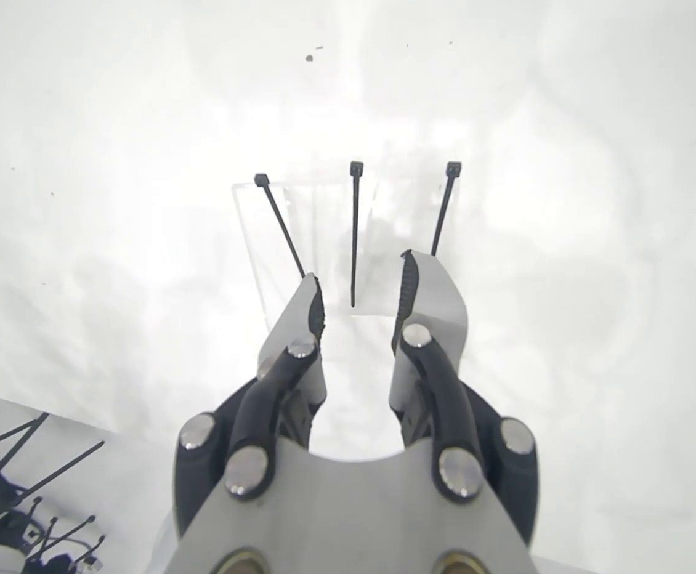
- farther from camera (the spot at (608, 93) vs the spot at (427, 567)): the spot at (608, 93)
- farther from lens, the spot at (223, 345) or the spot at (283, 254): the spot at (223, 345)
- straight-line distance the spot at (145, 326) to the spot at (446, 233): 24.2 cm
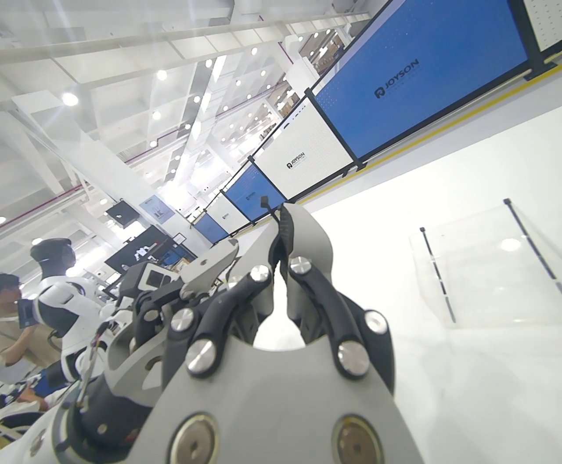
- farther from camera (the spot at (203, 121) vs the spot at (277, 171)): the spot at (203, 121)
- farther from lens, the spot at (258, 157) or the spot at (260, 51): the spot at (260, 51)
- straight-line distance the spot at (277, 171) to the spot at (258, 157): 33.0 cm
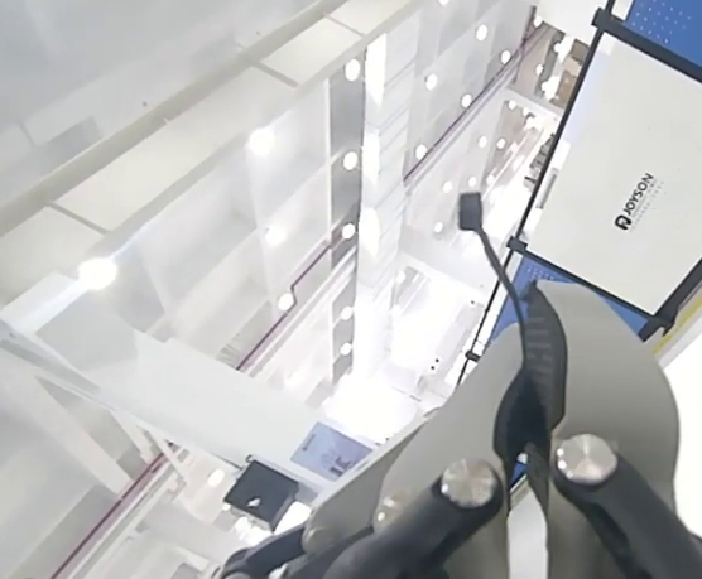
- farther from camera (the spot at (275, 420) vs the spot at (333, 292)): the spot at (333, 292)
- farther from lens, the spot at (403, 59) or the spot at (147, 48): the spot at (403, 59)
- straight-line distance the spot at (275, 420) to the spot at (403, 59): 346.3 cm
